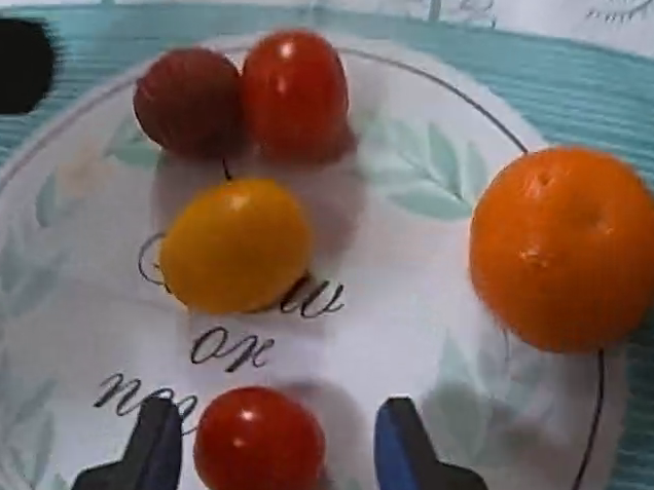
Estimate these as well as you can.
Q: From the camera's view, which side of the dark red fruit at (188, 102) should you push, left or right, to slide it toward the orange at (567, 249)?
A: left
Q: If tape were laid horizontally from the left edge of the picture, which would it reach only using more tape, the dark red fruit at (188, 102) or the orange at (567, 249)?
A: the orange
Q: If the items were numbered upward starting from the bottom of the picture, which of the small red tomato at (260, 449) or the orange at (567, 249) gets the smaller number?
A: the small red tomato
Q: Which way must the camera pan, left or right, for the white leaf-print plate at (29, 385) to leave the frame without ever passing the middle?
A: right
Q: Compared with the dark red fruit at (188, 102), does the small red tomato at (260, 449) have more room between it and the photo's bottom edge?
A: no
